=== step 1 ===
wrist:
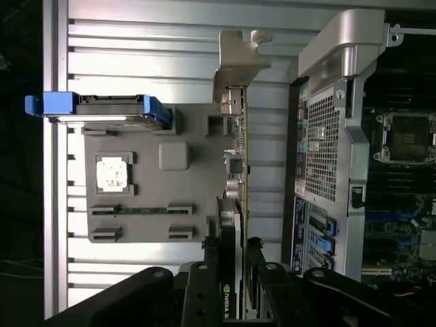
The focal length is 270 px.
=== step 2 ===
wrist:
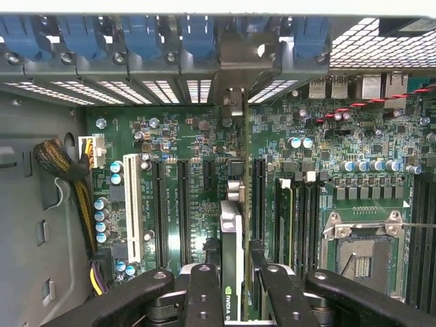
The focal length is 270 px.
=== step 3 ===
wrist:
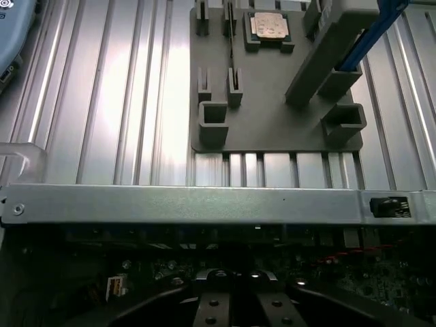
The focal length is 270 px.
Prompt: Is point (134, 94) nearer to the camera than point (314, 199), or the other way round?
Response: Point (314, 199).

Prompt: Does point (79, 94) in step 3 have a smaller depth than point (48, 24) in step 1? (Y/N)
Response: Y.

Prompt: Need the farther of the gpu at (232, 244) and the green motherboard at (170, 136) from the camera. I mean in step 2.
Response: The green motherboard.

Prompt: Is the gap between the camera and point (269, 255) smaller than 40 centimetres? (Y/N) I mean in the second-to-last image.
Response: Y.

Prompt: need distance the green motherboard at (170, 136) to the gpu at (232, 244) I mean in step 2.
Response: 10.8 centimetres.

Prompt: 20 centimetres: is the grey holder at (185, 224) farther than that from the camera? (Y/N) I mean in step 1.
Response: Y.

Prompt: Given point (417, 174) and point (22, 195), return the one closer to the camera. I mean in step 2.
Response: Point (22, 195).

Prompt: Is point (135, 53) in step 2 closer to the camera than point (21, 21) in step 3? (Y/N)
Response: Y.

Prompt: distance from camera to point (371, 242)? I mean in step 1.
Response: 40.2 centimetres.

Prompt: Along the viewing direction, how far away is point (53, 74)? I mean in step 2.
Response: 10.6 centimetres.

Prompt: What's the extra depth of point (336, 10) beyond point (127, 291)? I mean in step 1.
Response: 30.5 centimetres.

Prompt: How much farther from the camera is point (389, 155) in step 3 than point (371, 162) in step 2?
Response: 10.2 centimetres.

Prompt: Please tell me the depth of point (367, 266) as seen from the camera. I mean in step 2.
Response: 23.8 centimetres.

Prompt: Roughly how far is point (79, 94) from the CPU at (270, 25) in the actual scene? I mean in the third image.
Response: 26.3 centimetres.

